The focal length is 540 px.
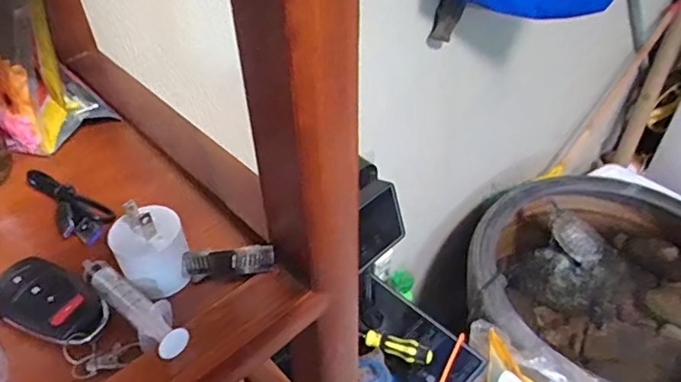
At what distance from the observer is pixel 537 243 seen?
1398mm

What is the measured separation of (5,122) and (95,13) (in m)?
0.186

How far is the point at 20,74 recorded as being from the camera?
32.5 centimetres

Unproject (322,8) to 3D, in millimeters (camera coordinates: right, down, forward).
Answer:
(-6, -59, 174)

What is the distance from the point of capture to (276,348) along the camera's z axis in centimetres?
27.2

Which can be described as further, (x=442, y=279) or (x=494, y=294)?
(x=442, y=279)

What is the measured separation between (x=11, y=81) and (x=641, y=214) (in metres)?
1.374

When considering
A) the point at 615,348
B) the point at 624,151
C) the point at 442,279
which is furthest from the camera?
the point at 624,151

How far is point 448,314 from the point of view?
1301 millimetres

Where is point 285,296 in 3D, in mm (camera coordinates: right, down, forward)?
(-28, 53, 269)

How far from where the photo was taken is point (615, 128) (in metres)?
1.988

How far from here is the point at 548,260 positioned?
1264 millimetres

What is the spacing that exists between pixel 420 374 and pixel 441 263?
47.2 centimetres

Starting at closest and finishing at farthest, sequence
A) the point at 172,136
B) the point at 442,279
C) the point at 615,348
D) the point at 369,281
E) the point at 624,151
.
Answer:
1. the point at 172,136
2. the point at 369,281
3. the point at 615,348
4. the point at 442,279
5. the point at 624,151

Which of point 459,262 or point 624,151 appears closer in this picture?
point 459,262

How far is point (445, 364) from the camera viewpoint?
0.912 metres

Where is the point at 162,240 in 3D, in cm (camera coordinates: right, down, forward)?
(-8.7, 2.4, 26.2)

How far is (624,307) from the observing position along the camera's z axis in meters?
1.246

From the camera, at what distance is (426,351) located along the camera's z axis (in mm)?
904

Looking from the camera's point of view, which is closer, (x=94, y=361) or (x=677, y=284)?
(x=94, y=361)

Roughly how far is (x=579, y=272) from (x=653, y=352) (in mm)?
220

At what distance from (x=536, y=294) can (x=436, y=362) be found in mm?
461

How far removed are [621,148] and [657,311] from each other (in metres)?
1.056
